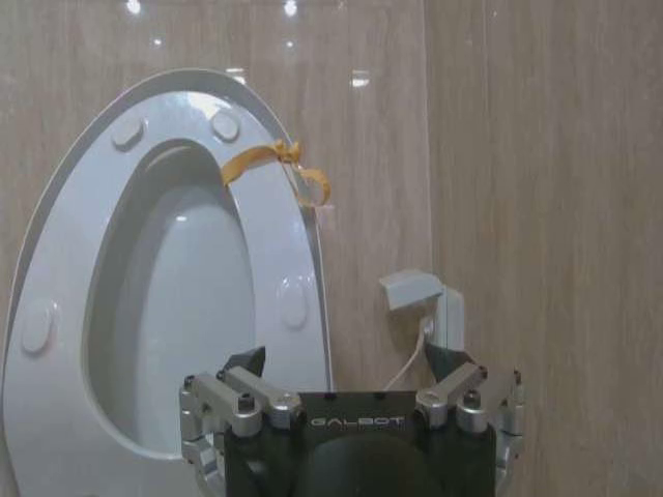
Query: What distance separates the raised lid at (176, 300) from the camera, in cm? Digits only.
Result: 47.2
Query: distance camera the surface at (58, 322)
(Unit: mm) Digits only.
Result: 383
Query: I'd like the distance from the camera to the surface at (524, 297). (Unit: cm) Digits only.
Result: 52.0
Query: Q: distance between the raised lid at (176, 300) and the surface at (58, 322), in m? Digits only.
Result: 0.131
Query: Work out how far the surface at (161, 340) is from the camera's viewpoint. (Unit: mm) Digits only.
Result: 464
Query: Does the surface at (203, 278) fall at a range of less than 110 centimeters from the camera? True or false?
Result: true
